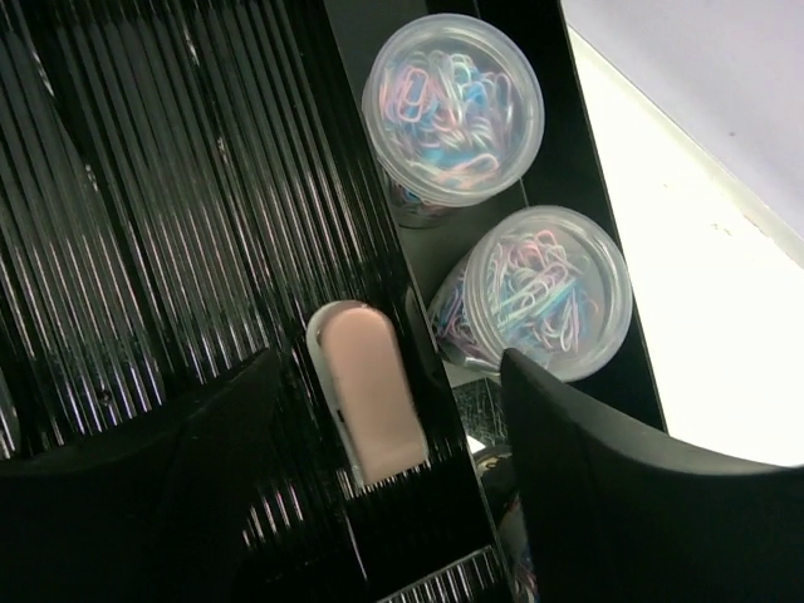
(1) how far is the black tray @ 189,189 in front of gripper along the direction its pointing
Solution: 68 mm
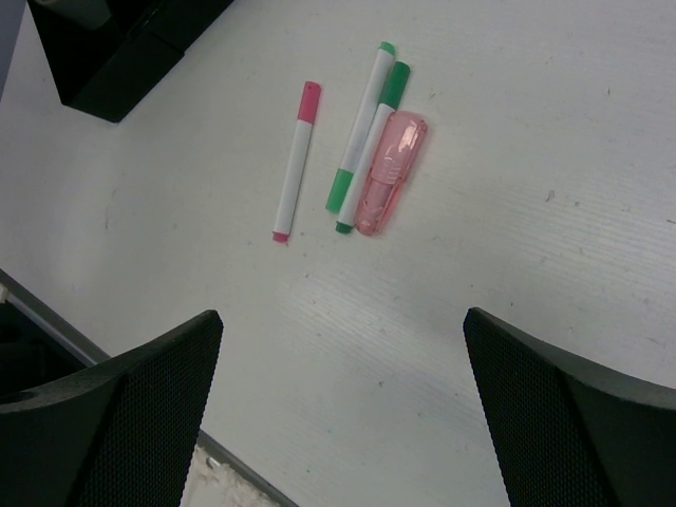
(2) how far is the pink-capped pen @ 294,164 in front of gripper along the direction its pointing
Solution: 172 mm
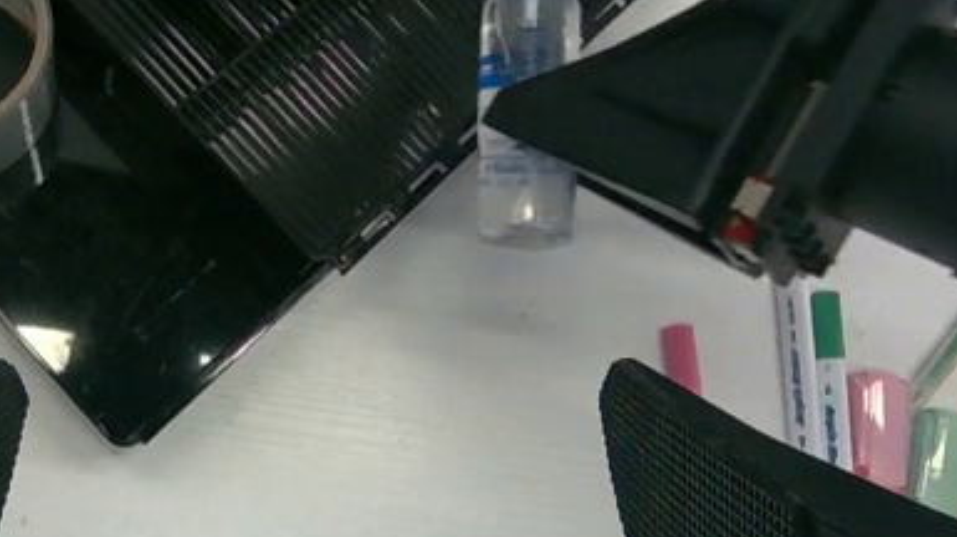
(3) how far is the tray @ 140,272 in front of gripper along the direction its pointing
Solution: 155 mm
